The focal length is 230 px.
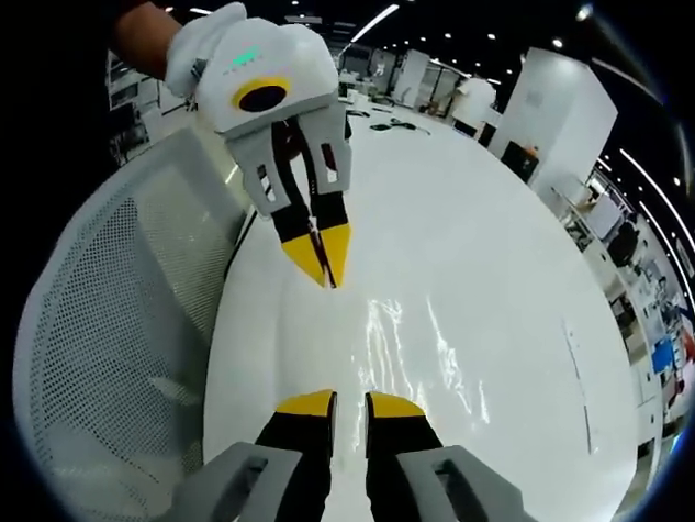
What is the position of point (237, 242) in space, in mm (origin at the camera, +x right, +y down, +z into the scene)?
(-146, -27, 286)

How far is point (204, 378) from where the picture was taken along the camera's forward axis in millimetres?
172

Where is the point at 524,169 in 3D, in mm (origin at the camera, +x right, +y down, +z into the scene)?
(1724, -945, 1665)

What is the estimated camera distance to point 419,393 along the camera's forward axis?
19.7cm

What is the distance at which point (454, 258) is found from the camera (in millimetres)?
348

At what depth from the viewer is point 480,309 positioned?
289 millimetres

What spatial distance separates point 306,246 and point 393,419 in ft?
0.42

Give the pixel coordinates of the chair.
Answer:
[118,328]

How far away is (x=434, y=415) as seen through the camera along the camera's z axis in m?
0.18

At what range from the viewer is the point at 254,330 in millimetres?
208

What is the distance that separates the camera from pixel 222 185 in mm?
284

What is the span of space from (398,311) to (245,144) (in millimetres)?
226

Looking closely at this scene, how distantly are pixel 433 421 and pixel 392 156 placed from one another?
60.7 cm

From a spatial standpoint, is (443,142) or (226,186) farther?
(443,142)

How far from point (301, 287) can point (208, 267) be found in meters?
0.12

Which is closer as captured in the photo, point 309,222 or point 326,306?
point 309,222

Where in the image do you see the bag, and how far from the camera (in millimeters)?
(424,345), 235 millimeters

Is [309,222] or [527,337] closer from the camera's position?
[309,222]

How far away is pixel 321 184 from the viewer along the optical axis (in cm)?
15.4
